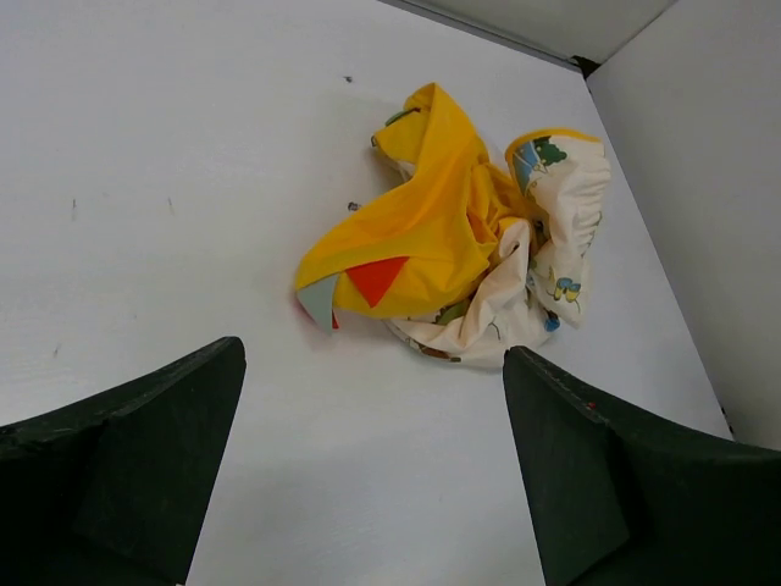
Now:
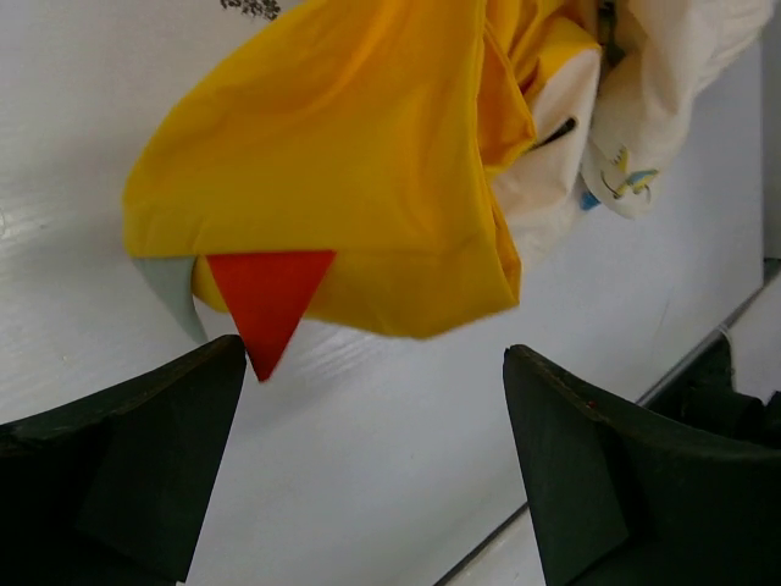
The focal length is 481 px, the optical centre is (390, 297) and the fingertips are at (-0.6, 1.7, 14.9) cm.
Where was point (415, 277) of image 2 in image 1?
[443, 269]
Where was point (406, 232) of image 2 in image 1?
[440, 254]
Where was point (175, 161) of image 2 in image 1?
[335, 241]
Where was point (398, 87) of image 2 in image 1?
[434, 213]
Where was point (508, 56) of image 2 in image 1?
[485, 222]
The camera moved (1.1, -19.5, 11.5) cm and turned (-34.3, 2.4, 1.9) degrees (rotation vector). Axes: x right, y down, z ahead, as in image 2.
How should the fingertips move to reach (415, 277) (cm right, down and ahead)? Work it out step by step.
In image 1: (443, 269)
Lens distortion: small
Without the rotation = (443, 269) rotated by (34.3, -2.4, -1.9) degrees = (426, -75)
Parallax in y = -75 − 277 = -352 px
Pixels from centre = -75 − 297 = -372 px
Depth = (focal length × move down − pixels from centre × move ahead) ÷ parallax = (481 × (-19.5) − (-372) × 11.5) ÷ (-352) = (-9379.5 − (-4278)) ÷ (-352) = -5101.5 ÷ (-352) = 14.5 cm
Right of the camera = (x − centre x) × depth ÷ focal length = (415 − 390) × 14.5 ÷ 481 = 0.8 cm
Down from the camera = (y − centre y) × depth ÷ focal length = (277 − 297) × 14.5 ÷ 481 = -0.6 cm
Offset = (right, down, depth) − fingertips = (0.8, -0.6, 14.5) − (-0.6, 1.7, 14.9) = (1.4, -2.3, -0.4) cm
Between the fingers? maybe
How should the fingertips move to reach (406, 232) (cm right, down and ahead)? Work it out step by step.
In image 1: (440, 254)
Lens distortion: small
Without the rotation = (440, 254) rotated by (34.3, -2.4, -1.9) degrees = (423, -99)
Parallax in y = -99 − 232 = -331 px
Pixels from centre = -99 − 297 = -396 px
Depth = (focal length × move down − pixels from centre × move ahead) ÷ parallax = (481 × (-19.5) − (-396) × 11.5) ÷ (-331) = (-9379.5 − (-4554)) ÷ (-331) = -4825.5 ÷ (-331) = 14.6 cm
Right of the camera = (x − centre x) × depth ÷ focal length = (406 − 390) × 14.6 ÷ 481 = 0.5 cm
Down from the camera = (y − centre y) × depth ÷ focal length = (232 − 297) × 14.6 ÷ 481 = -2.0 cm
Offset = (right, down, depth) − fingertips = (0.5, -2.0, 14.6) − (-0.6, 1.7, 14.9) = (1.1, -3.7, -0.3) cm
Between the fingers? no
